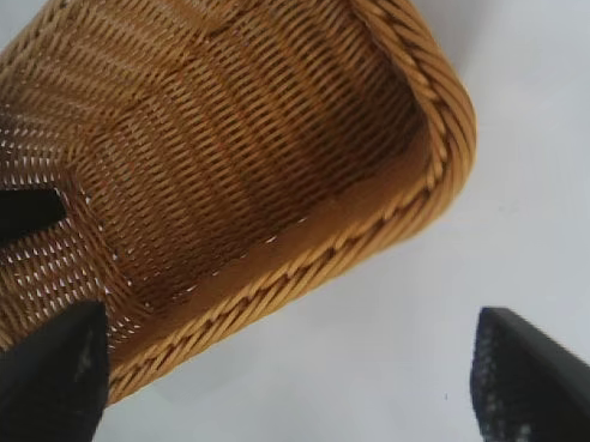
> quick q: the surface at (503, 62) under 21 inches from the cam?
(A) Yes
(B) No
A
> Depth estimate for the surface at (244, 365), please.
(A) 29 inches
(B) 4 inches
(C) 8 inches
(D) 15 inches
D
> the depth at the surface at (470, 246)?
(A) 22 inches
(B) 12 inches
(C) 7 inches
(D) 39 inches
B
> Compute the depth of the surface at (232, 435) in camera coordinates.
(A) 15 inches
(B) 25 inches
A
> What's the depth to the surface at (401, 395)?
(A) 35 inches
(B) 58 inches
(C) 21 inches
(D) 13 inches
D
